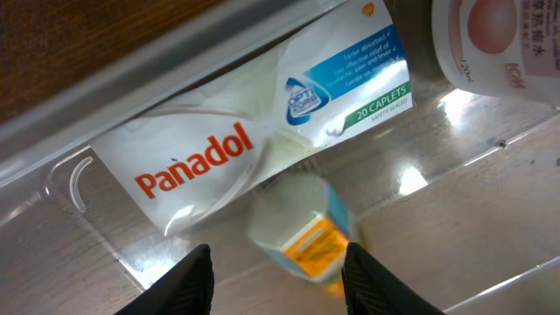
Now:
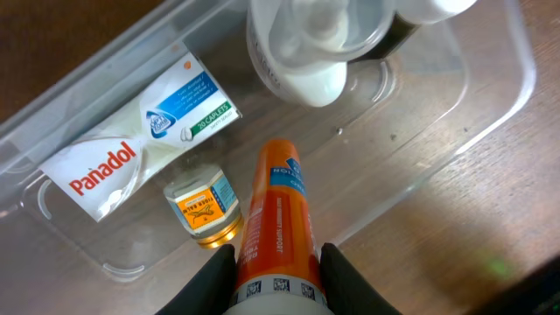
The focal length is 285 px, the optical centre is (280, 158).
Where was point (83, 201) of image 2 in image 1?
[151, 207]
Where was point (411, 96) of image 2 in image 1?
out of view
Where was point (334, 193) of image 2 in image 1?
[463, 223]
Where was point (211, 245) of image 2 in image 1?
[326, 289]
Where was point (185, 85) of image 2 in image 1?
[358, 43]
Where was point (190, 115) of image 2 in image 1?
[352, 94]
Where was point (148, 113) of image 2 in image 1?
[289, 81]
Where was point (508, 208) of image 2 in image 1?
out of view
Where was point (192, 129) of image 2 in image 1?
[347, 117]
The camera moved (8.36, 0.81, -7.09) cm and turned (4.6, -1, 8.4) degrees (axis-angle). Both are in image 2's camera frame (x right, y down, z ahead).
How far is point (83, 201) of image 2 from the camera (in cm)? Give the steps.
Match in image 1: (151, 207)
Lens distortion: small
Without the rotation = (151, 207) rotated by (-4.6, 1, -8.4) degrees = (165, 249)
Disparity in x = 165 − 83 = 82 px
Pixels from centre = 165 − 280 = -115 px
Depth = (focal length × move right − pixels from centre × move ahead) ÷ disparity = (285 × 8.36 − (-115) × (-7.09)) ÷ 82 = (2382.6 − 815.35) ÷ 82 = 1567.25 ÷ 82 = 19.1 cm
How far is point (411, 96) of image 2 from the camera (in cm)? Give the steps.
Match in image 1: out of view, so can't triangulate
Estimated depth ≈ 24.1 cm
